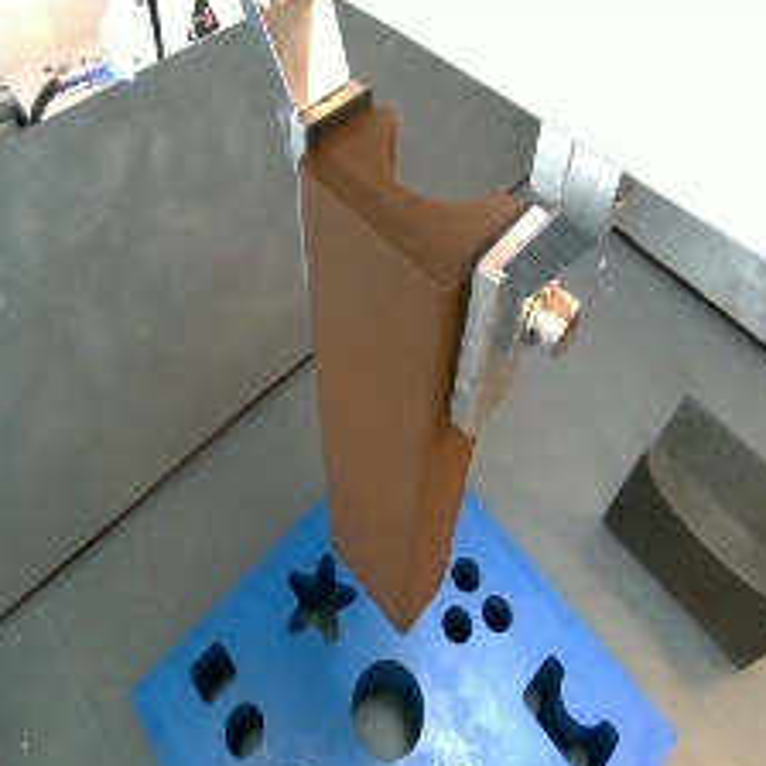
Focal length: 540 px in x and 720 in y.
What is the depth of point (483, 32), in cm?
8.0
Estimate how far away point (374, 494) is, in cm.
18.0
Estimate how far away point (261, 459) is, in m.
0.441
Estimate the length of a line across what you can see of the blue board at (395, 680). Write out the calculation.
Real size ≈ 29.2 cm
Edge pixels: (141, 680), (630, 680)
Size in the image = 630 − 141 = 489 px
